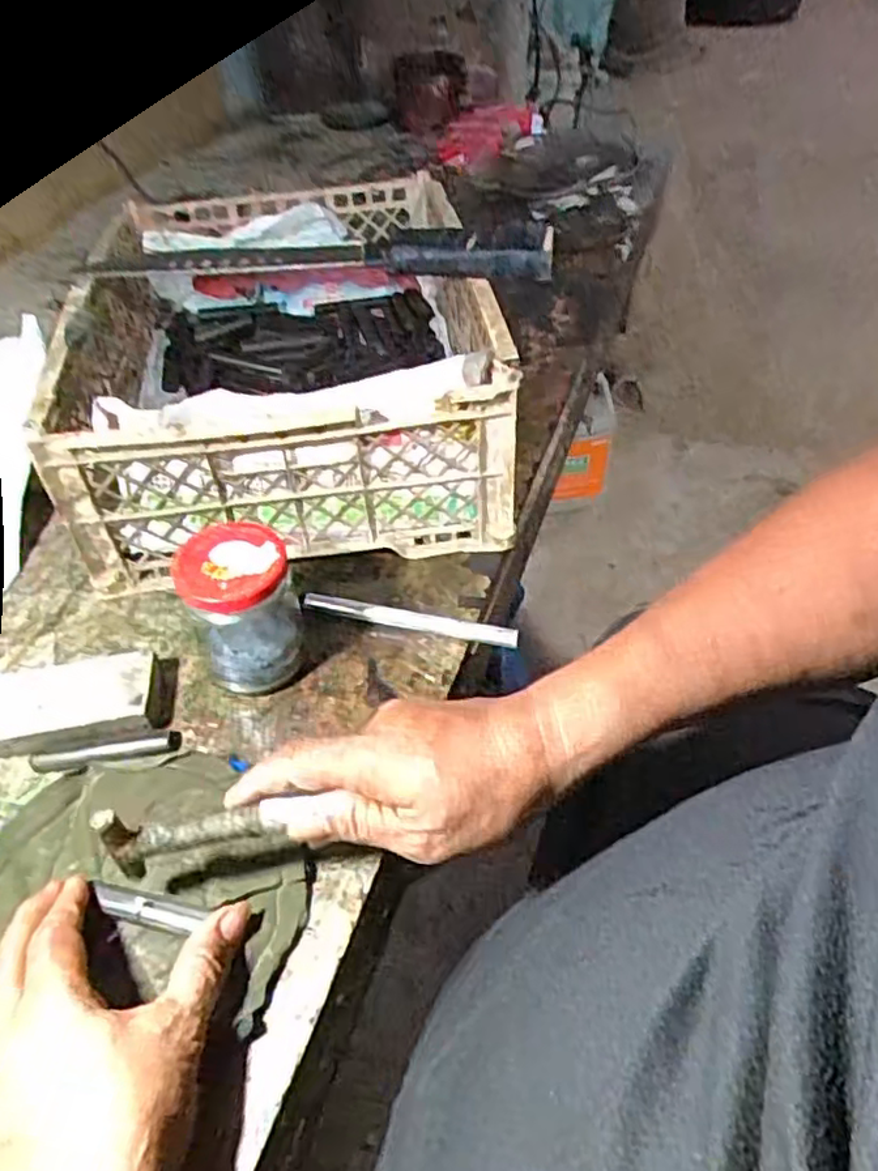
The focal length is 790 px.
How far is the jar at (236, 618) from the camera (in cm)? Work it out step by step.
Edges: (217, 522), (262, 695)
True span ≈ 10.9 cm
Span in pixels = sqrt((262 - 217)^2 + (695 - 522)^2) = 179 px
Depth = focal length * true span / span in pixels = 790 * 10.9 / 179 = 48.1 cm
